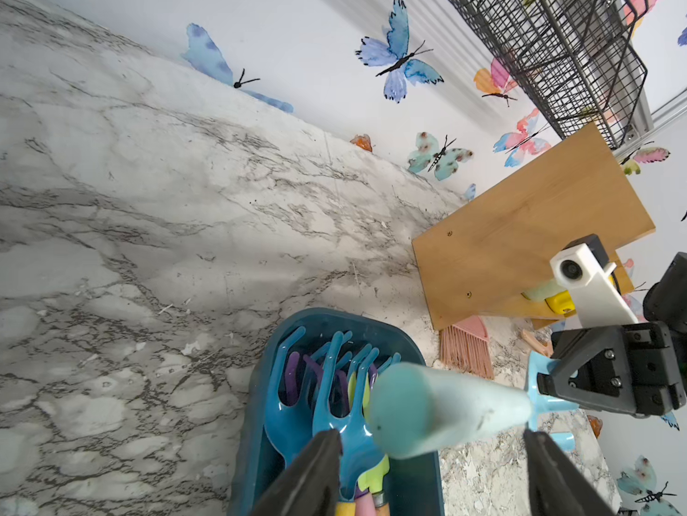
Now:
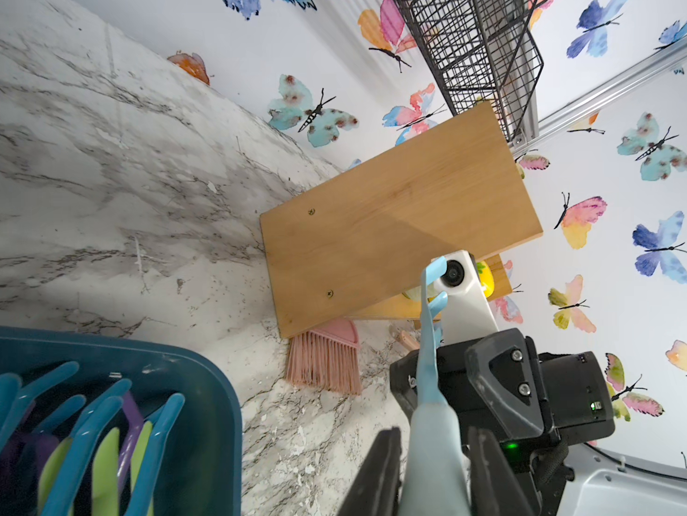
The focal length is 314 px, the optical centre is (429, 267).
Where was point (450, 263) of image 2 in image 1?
[565, 263]
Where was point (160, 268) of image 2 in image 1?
[365, 281]
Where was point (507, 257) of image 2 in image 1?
[626, 255]
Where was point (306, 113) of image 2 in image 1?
[434, 156]
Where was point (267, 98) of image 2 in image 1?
[407, 152]
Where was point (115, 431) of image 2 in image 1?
[366, 373]
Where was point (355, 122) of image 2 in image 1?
[470, 154]
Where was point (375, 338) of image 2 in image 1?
[500, 335]
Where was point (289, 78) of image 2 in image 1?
[423, 134]
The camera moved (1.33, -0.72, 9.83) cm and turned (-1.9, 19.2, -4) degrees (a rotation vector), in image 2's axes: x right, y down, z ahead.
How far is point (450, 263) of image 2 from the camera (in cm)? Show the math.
Match in image 1: (565, 263)
Lens distortion: small
Corrected for the turn = (565, 263) rotated by (1.9, -19.2, 4) degrees = (453, 258)
Shift in y = 258 − 263 = -5 px, too small to triangulate
Depth ≈ 24.4 cm
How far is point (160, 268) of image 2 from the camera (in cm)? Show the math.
Match in image 1: (365, 281)
Lens distortion: small
Corrected for the turn = (365, 281) rotated by (1.9, -19.2, 4) degrees = (242, 263)
Shift in x = 242 − 160 = 82 px
Pixels from centre = 242 − 429 = -187 px
Depth = (focal length × move right − pixels from centre × move ahead) ÷ shift = (314 × 1.33 − (-187) × 9.83) ÷ 82 = (417.62 − (-1838.21)) ÷ 82 = 2255.83 ÷ 82 = 27.5 cm
